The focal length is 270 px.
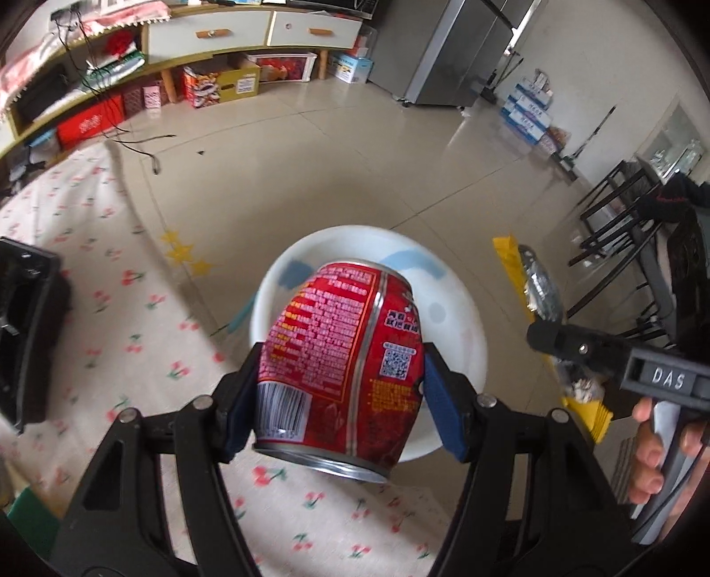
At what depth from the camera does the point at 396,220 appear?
2.330ft

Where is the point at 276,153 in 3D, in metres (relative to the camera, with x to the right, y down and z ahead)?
(-0.196, -0.367, 0.722)

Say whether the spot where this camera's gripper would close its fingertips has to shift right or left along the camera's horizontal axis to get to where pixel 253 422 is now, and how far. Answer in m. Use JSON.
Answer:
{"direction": "left", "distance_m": 0.031}

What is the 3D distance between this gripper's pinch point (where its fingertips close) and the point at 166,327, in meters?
0.108

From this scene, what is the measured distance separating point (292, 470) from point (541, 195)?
69.02 inches

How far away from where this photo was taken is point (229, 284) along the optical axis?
494 mm

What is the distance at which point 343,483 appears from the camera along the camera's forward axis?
0.124 metres

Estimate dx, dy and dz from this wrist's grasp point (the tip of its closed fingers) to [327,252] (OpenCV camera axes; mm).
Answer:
(-14, -58, 103)

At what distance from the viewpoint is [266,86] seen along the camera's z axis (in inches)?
37.66

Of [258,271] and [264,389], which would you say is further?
[258,271]

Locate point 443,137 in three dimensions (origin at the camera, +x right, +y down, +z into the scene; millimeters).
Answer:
(485, -687, 1134)

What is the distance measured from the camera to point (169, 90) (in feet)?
2.258

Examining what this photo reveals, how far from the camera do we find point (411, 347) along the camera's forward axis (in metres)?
0.103

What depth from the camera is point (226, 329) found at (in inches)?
17.79

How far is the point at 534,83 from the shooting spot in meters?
1.763

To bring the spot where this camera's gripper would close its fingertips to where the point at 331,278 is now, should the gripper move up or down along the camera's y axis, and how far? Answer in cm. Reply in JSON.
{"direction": "up", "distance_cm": 3.5}

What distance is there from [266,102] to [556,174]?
7.800 ft

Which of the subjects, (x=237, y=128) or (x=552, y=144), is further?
(x=552, y=144)

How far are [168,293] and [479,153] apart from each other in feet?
4.810

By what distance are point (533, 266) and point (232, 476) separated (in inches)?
8.11

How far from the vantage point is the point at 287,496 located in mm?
111

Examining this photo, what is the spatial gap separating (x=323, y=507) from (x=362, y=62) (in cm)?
162.4

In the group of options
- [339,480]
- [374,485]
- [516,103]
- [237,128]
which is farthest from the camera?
[516,103]

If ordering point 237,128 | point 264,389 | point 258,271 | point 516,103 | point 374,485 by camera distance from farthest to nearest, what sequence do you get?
point 516,103 → point 237,128 → point 258,271 → point 374,485 → point 264,389

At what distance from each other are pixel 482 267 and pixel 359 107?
856 mm

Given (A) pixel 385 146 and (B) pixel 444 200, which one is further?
(A) pixel 385 146

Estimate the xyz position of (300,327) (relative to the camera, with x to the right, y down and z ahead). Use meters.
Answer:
(-0.016, 0.018, 0.101)
